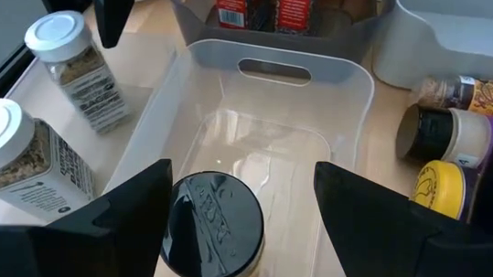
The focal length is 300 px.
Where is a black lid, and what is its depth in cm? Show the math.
Location: (424, 130)
Edge pixels: (419, 160), (429, 108)
Apparent span = sqrt((429 - 419)^2 + (160 - 108)^2) = 53 px
Real span ≈ 3.9 cm
Distance = focal length * real span / apparent span = 300 * 3.9 / 53 = 22.1 cm
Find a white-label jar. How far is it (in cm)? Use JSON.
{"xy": [2, 143], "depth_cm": 16.2}
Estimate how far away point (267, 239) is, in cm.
22.0
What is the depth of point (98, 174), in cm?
26.7
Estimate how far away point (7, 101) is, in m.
0.180
